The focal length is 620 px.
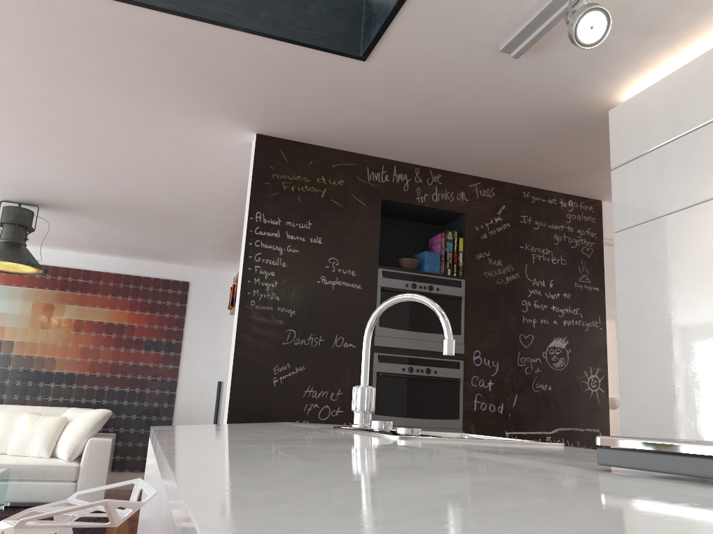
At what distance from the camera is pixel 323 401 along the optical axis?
343 cm

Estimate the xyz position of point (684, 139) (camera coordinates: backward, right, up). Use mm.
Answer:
(-2522, 1338, 522)

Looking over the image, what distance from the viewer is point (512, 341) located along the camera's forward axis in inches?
154

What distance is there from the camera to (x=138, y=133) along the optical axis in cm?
371

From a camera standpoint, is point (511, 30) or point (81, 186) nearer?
point (511, 30)

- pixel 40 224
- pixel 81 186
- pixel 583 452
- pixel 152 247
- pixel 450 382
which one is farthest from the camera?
pixel 152 247

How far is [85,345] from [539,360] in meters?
4.99

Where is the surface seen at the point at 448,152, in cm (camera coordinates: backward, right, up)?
(-372, 56, 69)

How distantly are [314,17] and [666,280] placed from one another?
186cm

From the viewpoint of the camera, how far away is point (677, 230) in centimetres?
249

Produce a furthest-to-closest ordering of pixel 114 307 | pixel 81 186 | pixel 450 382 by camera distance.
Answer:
pixel 114 307
pixel 81 186
pixel 450 382

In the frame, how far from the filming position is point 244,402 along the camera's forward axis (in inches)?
129

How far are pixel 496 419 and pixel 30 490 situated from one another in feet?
12.7

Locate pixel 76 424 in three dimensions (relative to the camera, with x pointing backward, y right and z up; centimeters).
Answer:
(-550, -249, -140)

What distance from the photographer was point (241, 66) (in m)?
2.91

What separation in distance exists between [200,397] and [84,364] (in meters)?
1.29

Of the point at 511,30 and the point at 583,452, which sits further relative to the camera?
the point at 511,30

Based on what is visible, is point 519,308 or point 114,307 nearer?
point 519,308

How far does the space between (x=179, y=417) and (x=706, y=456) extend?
683 cm

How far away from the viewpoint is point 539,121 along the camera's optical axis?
3.27 meters

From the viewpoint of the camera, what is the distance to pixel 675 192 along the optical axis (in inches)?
99.7

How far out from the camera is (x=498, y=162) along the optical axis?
3.82 meters

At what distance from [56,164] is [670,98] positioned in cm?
380
